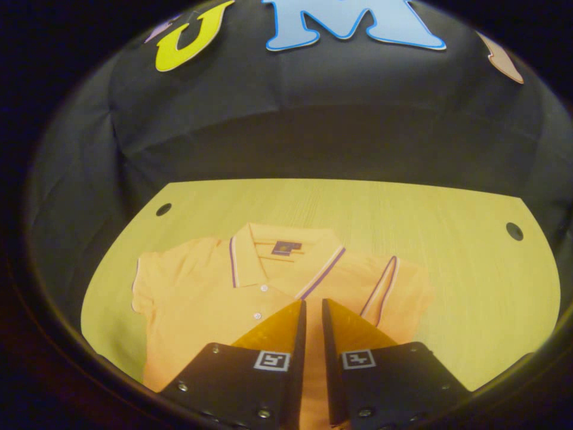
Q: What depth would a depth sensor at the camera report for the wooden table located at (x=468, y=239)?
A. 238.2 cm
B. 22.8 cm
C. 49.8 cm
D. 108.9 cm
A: B.
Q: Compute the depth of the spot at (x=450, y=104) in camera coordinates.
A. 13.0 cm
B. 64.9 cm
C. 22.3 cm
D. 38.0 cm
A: C.
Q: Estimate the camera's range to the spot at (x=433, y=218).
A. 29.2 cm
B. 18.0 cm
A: A.
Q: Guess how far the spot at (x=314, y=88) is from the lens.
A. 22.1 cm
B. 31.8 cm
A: B.
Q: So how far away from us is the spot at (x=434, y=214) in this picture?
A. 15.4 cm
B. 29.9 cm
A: B.
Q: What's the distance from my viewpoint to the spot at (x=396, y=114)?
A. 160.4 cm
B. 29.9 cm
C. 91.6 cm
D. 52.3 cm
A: B.
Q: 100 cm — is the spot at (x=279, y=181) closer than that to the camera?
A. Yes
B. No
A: A.
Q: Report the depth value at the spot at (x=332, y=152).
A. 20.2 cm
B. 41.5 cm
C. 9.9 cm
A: B.
